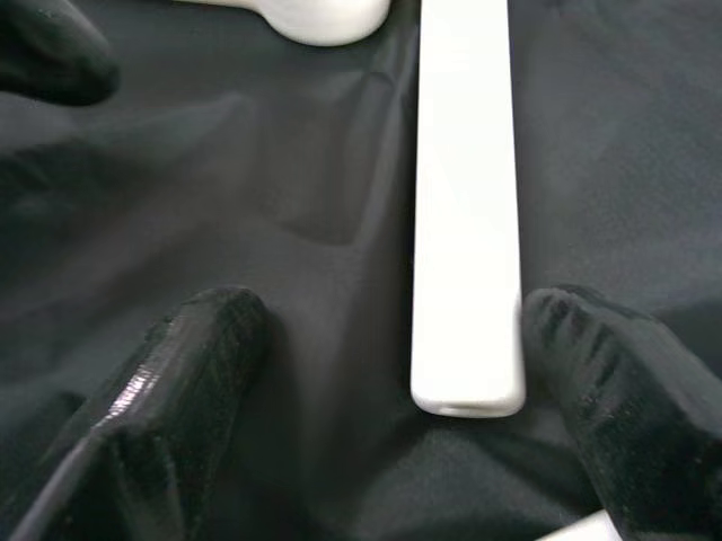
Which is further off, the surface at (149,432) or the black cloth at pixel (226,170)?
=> black cloth at pixel (226,170)
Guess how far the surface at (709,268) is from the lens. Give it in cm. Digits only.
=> 11.1
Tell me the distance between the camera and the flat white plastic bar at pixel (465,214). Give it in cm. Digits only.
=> 10.9
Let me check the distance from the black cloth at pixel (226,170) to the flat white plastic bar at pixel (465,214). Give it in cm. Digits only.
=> 6.5
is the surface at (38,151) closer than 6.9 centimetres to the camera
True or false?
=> False.
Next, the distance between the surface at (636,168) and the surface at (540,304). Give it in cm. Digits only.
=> 6.2
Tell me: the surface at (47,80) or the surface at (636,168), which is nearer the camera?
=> surface at (47,80)
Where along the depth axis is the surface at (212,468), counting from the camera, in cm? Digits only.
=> 6.9
